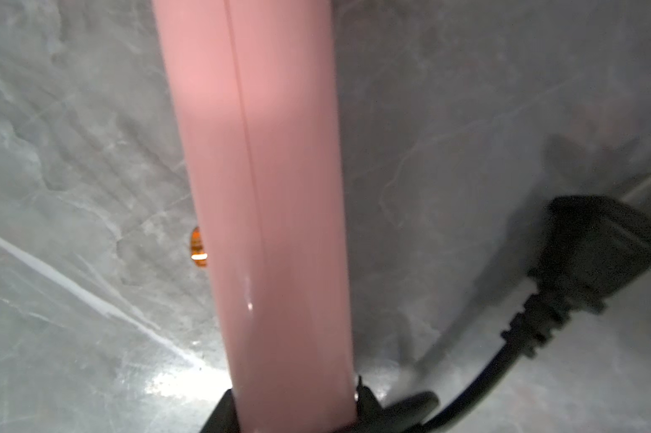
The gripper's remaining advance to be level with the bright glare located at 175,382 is 0.014 m.
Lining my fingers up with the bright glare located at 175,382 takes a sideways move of 0.046 m left.
